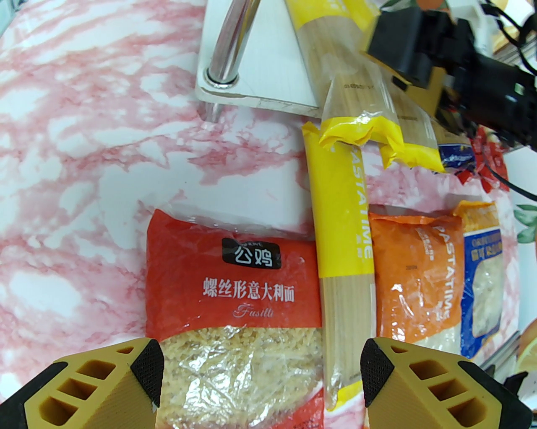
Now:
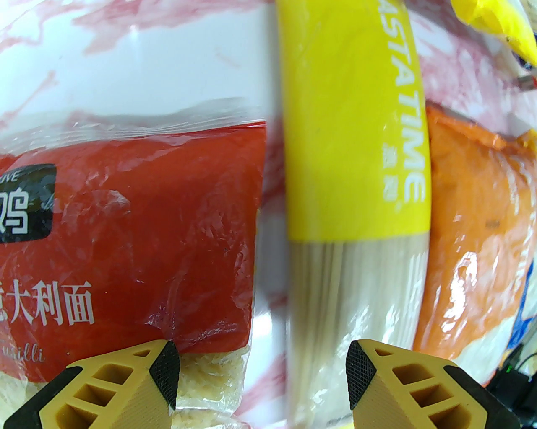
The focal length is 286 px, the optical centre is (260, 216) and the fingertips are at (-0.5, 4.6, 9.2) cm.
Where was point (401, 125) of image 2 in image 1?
[361, 224]
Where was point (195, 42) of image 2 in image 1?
[256, 186]
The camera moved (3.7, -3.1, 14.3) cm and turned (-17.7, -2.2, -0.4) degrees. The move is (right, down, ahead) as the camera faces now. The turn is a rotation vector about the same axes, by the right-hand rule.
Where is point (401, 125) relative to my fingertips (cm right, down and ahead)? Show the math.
In image 1: (361, 224)
Lens distortion: too large to triangulate
Depth by eye ≈ 10.6 cm
Right of the camera ≈ 6.0 cm
Down from the camera ≈ -3.9 cm
Offset = (right, down, depth) - fingertips = (6.0, -3.9, 10.6) - (-0.5, 4.6, 9.2) = (6.5, -8.5, 1.4) cm
Would the fingertips close on that exact spot? no
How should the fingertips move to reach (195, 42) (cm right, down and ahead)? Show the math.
In image 1: (256, 186)
Lens distortion: too large to triangulate
Depth by eye ≈ 10.9 cm
Right of the camera ≈ -3.0 cm
Down from the camera ≈ -8.0 cm
Offset = (right, down, depth) - fingertips = (-3.0, -8.0, 10.9) - (-0.5, 4.6, 9.2) = (-2.5, -12.6, 1.7) cm
Would the fingertips close on that exact spot? no
